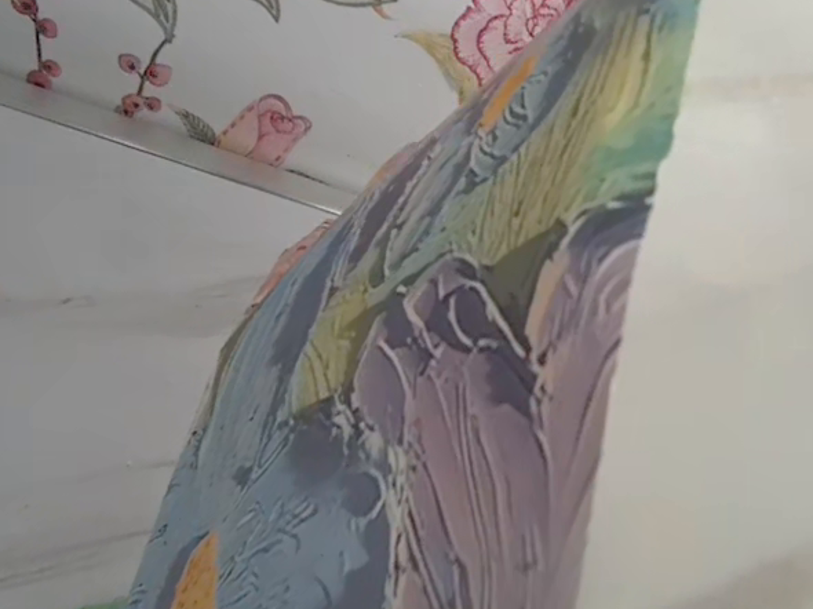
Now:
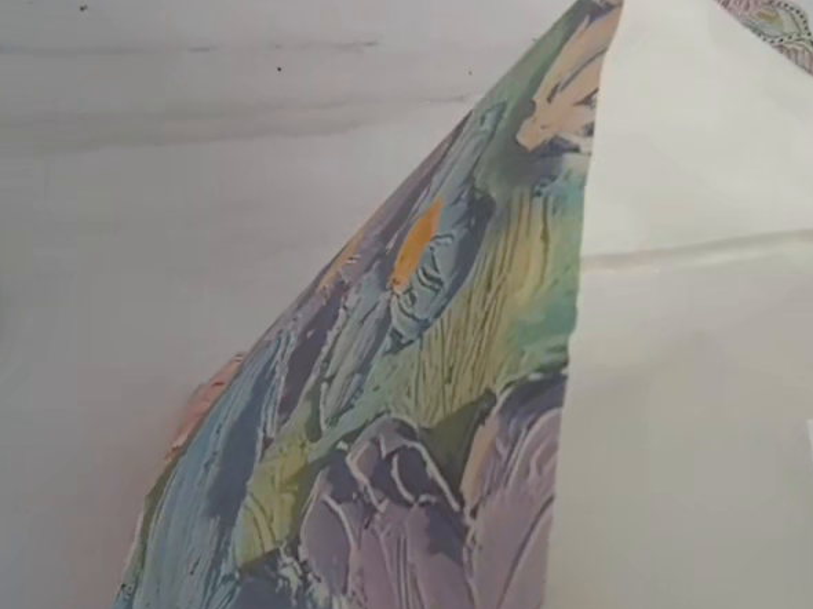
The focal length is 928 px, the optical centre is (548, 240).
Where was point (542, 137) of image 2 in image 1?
moved
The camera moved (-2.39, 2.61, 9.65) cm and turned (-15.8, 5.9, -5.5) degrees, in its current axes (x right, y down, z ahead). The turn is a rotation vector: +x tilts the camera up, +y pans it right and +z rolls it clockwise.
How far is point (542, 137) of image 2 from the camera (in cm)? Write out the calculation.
In image 1: it moved, so can't triangulate
Depth by eye ≈ 16.2 cm
